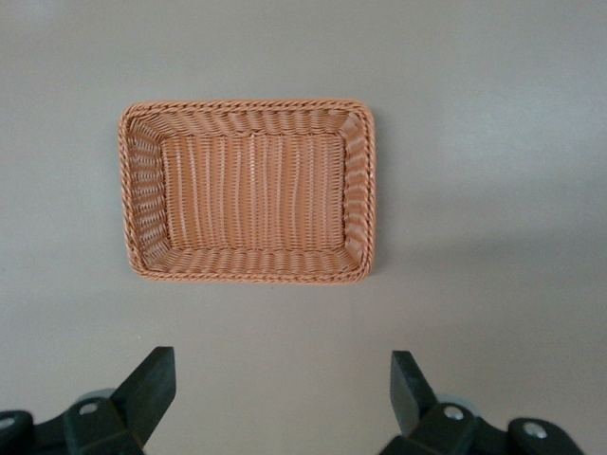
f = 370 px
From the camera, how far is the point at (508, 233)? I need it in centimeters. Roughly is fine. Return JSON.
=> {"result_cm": 54}
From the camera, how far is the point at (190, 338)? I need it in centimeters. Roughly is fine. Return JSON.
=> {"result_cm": 59}
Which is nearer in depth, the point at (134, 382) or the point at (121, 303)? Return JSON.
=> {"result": "point at (134, 382)"}
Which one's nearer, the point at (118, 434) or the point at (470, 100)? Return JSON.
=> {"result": "point at (118, 434)"}
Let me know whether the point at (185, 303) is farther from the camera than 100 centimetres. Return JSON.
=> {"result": false}
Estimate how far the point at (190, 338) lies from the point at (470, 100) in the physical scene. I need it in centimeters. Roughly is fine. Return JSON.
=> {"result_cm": 56}
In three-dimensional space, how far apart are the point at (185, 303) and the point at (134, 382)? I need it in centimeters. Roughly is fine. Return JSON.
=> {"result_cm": 48}
